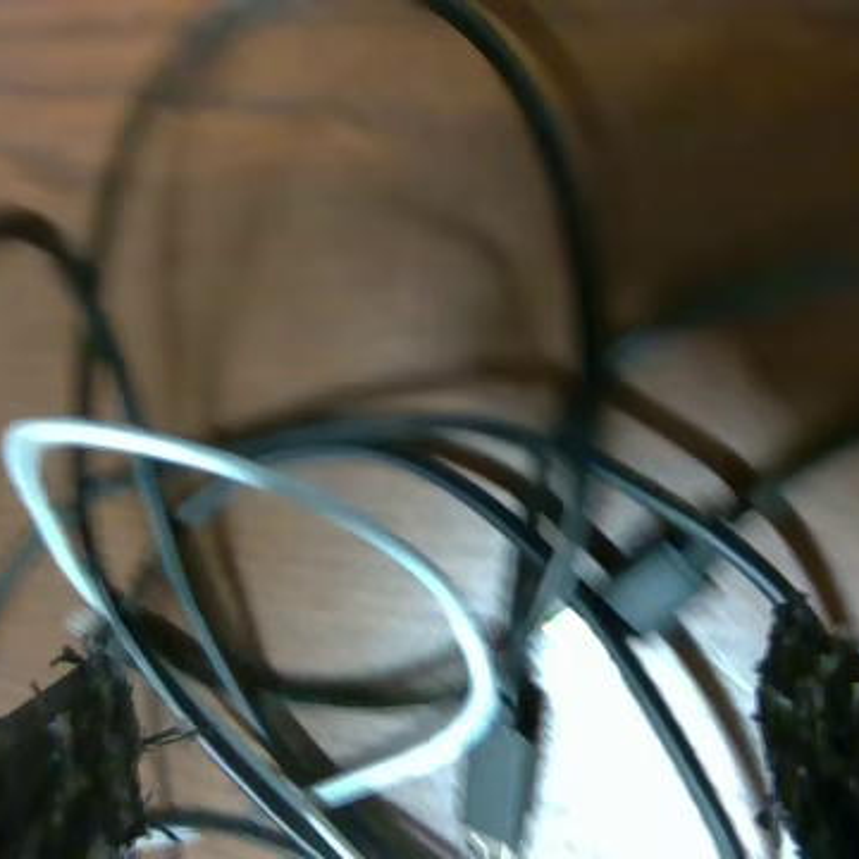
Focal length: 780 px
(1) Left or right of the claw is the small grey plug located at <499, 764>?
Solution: Right
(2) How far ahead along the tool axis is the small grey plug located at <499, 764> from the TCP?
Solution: 1.9 inches
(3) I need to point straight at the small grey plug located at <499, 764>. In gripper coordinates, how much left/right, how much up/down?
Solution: Right 0.6 inches; down 2.5 inches
